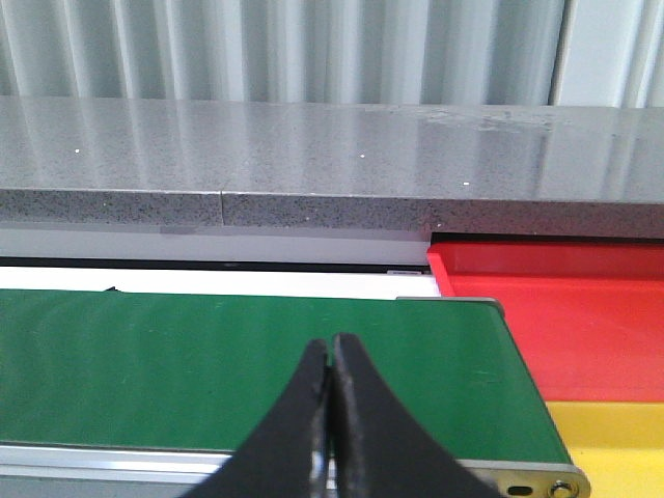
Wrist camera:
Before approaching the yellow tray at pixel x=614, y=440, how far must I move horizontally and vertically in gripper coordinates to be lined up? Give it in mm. Shift 182 mm right and 171 mm down.
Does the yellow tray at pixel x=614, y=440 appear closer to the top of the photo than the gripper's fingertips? No.
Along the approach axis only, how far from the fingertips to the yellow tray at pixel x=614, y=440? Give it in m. 0.171 m more.
